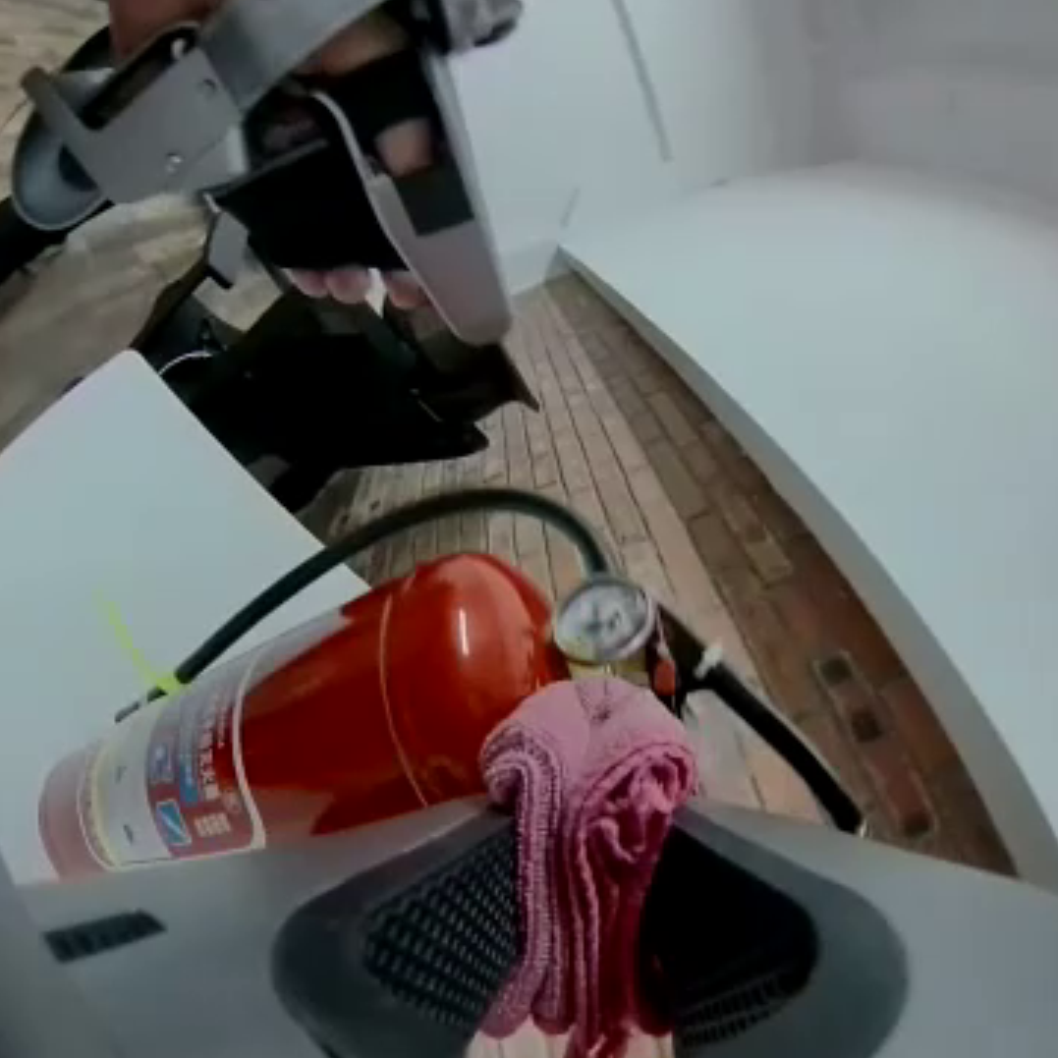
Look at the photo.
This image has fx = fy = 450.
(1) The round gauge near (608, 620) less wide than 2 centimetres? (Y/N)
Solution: N
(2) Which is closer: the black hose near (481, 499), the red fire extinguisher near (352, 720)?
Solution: Pretty sure it's the red fire extinguisher.
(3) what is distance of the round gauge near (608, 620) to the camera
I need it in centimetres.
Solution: Depth: 15.8 centimetres.
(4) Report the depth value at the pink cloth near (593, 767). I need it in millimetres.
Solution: The depth is 94 millimetres.
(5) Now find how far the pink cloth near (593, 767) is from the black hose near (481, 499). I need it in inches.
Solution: They're about 7.3 inches apart.
